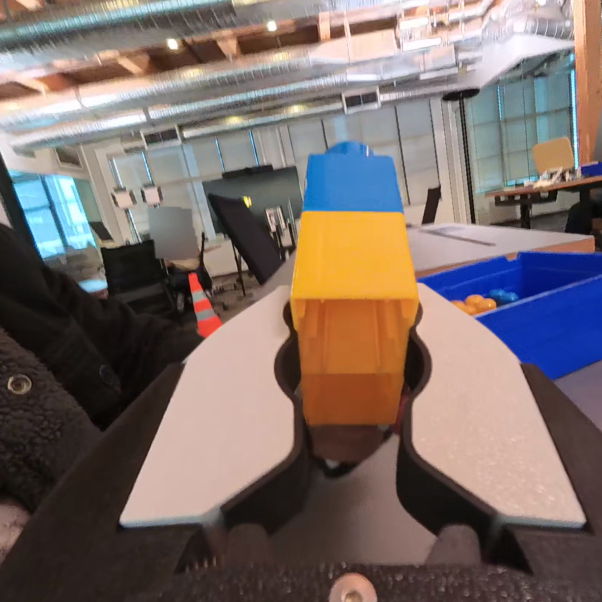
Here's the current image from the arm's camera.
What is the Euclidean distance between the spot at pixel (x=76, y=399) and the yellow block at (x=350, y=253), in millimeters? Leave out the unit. 328
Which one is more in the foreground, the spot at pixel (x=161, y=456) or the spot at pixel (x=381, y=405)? spot at pixel (x=161, y=456)
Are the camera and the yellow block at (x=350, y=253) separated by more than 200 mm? No
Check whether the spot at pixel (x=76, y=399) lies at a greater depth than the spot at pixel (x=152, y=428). Yes
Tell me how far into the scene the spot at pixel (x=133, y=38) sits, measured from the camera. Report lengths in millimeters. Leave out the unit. 3672
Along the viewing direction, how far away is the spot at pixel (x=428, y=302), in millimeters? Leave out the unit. 111
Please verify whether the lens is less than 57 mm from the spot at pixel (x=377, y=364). No
